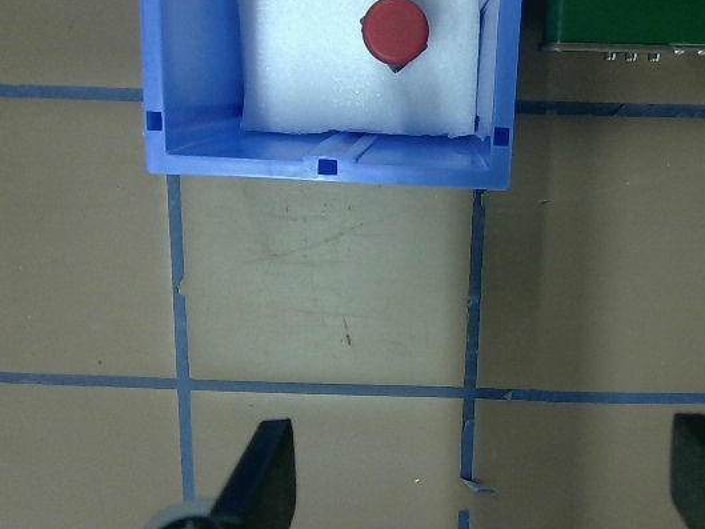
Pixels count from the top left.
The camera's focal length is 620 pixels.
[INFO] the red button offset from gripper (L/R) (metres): 0.034 to the left
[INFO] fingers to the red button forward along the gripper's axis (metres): 0.208
